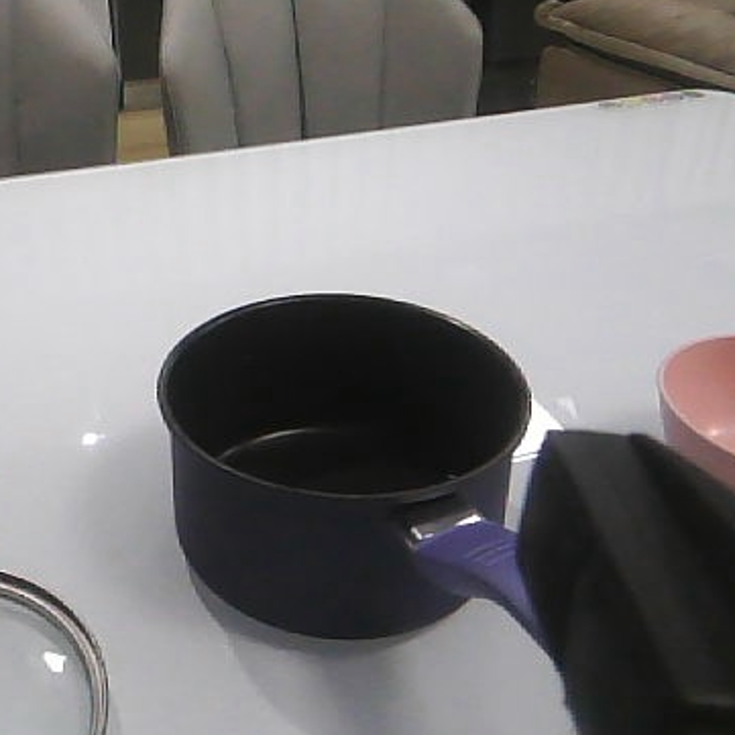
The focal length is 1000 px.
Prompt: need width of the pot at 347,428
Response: About 14.3 cm.

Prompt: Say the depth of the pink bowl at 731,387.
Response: About 55.2 cm.

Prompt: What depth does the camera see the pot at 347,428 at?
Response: About 55.3 cm.

